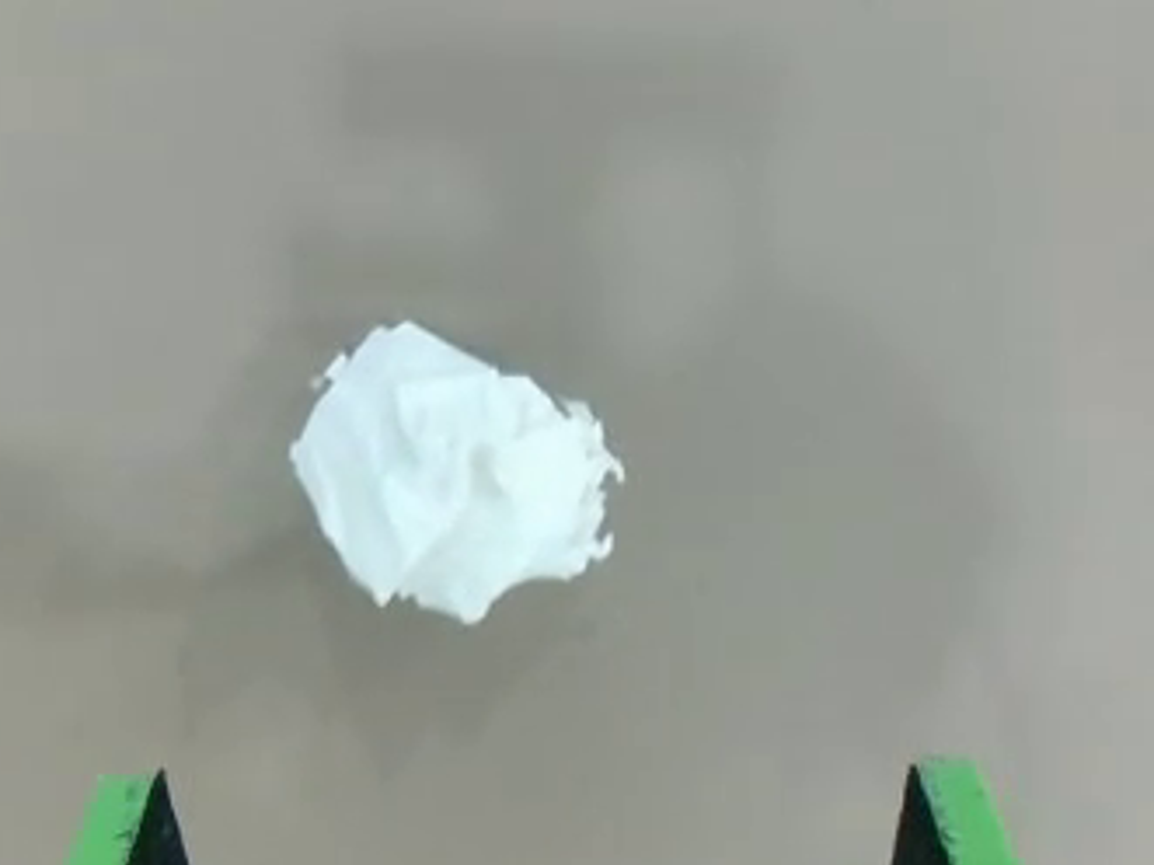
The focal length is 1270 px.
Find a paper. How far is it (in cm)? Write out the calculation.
Pixel: (454, 483)
Opposite edges: (307, 421), (600, 560)
Size in the image = √((600 - 307)² + (560 - 421)²) = 324 px
Actual size ≈ 5.5 cm
Distance = focal length × actual size / size in the image = 1270 × 5.5 / 324 = 21.6 cm
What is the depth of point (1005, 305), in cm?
23.4
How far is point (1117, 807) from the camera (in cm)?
24.8
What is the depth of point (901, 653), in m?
0.240
